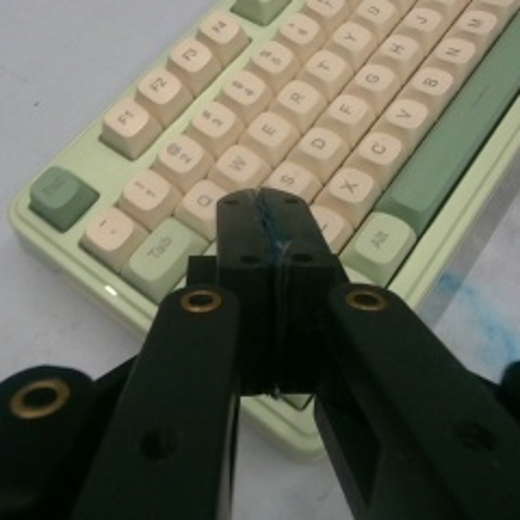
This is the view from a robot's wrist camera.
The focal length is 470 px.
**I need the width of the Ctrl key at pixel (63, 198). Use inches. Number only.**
0.8

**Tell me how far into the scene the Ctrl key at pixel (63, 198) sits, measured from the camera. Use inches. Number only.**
6.5

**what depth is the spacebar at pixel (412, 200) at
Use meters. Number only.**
0.157

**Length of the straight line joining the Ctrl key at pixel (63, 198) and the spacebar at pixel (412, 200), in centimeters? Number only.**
12.0

